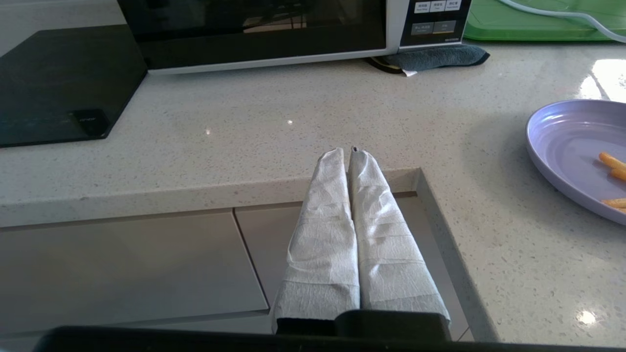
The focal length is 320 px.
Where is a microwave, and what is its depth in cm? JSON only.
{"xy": [198, 35], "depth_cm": 44.5}
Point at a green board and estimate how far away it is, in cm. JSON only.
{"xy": [499, 22], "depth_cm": 56.2}
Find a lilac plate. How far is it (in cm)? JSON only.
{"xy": [577, 127], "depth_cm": 37.3}
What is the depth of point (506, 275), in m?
0.258
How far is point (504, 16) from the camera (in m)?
0.579
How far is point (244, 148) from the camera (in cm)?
38.8
